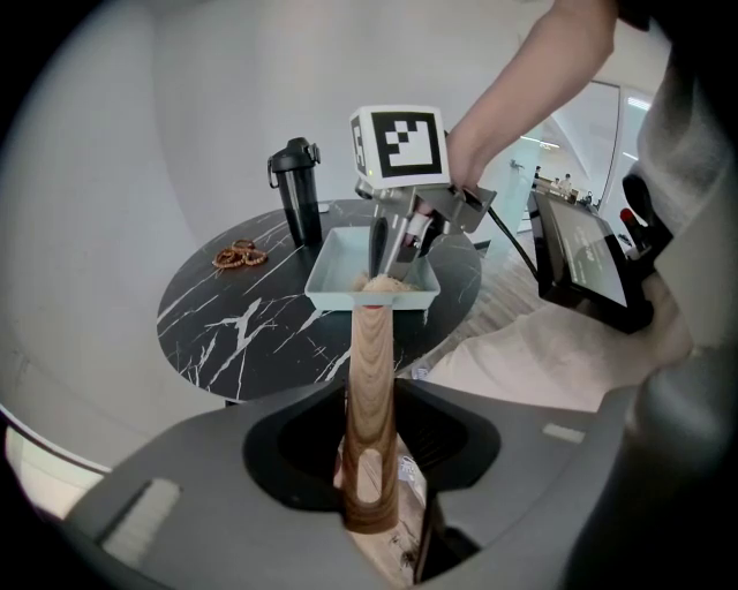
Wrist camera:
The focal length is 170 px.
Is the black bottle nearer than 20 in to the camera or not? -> Yes
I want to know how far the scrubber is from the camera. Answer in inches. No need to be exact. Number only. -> 8
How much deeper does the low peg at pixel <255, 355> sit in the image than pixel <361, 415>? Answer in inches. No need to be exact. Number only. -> Not in the image
